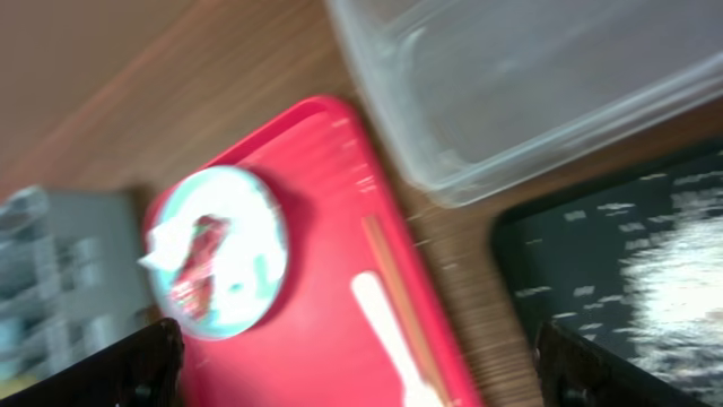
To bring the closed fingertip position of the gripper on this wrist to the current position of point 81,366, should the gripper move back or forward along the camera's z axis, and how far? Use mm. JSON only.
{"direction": "back", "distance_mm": 29}

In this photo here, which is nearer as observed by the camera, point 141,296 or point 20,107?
point 141,296

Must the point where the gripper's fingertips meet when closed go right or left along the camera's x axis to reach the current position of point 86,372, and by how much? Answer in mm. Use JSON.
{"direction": "left", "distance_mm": 48}

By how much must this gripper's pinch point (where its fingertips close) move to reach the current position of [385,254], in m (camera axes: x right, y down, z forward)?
(0.026, 0.014, 0.246)

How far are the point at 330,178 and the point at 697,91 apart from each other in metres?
0.296

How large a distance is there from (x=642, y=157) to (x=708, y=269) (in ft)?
0.287

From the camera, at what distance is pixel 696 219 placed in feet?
0.839

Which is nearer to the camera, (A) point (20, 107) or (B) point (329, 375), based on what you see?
(B) point (329, 375)

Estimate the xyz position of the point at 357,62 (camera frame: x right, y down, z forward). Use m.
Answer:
(0.000, -0.099, 0.259)

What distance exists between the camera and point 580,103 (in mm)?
290

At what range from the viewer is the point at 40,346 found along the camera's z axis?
48.9cm

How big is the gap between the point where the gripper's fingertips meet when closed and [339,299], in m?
0.270

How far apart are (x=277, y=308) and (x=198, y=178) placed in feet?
0.566

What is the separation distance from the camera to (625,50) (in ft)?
0.920

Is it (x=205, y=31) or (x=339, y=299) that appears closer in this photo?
(x=339, y=299)

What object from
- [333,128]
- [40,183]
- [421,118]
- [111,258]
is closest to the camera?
[421,118]

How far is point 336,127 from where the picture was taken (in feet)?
1.219

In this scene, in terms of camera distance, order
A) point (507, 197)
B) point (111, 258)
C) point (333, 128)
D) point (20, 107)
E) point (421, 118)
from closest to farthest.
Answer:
point (507, 197)
point (421, 118)
point (333, 128)
point (111, 258)
point (20, 107)

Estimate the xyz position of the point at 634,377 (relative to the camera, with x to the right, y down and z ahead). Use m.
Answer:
(0.049, 0.031, 0.064)

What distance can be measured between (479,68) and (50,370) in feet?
2.107

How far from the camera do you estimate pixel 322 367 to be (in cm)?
36.0

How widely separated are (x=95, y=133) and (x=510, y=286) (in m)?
0.586

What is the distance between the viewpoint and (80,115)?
21.66 inches

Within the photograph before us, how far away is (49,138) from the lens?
0.577 m

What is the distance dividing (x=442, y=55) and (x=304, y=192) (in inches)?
7.39

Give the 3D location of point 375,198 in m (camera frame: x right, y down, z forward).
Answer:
(0.017, -0.004, 0.350)

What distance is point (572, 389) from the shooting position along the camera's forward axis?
0.263 feet
